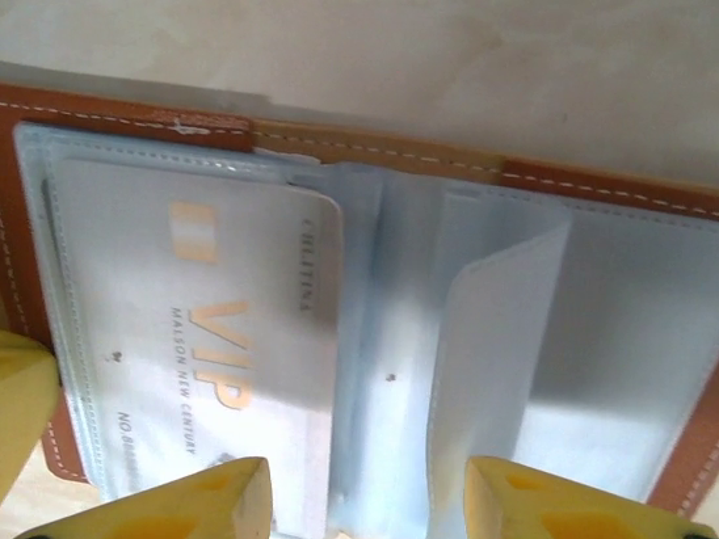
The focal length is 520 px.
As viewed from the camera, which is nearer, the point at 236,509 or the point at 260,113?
the point at 236,509

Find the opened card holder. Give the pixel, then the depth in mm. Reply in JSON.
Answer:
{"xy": [535, 294], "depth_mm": 98}

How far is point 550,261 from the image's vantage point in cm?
9.6

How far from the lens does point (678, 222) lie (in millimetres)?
91

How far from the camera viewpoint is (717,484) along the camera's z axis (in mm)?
116

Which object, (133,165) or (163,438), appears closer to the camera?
(133,165)

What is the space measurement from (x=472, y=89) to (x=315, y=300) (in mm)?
47

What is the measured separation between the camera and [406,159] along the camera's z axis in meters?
0.093

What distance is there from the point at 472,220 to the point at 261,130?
0.042m

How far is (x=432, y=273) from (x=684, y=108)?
50mm

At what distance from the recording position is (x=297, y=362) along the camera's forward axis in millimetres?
104

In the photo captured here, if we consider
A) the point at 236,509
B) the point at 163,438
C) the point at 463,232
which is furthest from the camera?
the point at 163,438

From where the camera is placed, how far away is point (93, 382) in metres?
0.116

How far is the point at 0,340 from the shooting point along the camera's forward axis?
114 millimetres

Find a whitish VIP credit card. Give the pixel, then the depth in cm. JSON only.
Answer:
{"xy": [207, 319], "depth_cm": 10.3}

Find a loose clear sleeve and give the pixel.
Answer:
(495,346)

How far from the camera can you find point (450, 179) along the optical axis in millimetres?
93

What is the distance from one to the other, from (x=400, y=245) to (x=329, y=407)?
3.7 centimetres

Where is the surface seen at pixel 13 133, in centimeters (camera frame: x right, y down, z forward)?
(-6.6, -2.6, 10.0)

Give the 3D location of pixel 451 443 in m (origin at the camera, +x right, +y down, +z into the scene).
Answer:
(0.020, 0.037, 0.108)
